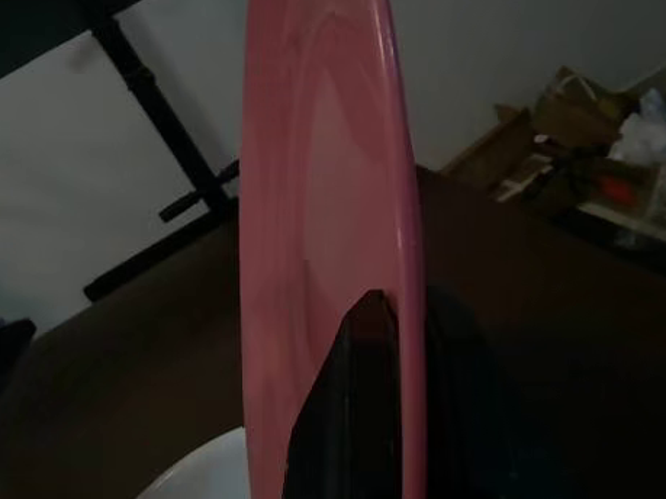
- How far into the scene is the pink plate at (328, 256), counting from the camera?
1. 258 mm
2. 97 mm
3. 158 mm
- 3
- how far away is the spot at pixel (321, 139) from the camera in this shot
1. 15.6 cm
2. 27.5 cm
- 1
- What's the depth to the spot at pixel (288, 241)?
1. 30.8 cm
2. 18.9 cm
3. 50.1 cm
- 2
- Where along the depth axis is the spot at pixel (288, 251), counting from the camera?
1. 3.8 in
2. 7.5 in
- 2
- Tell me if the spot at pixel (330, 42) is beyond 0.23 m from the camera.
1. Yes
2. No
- 2
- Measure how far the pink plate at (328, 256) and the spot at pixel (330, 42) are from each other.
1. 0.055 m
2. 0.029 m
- 1
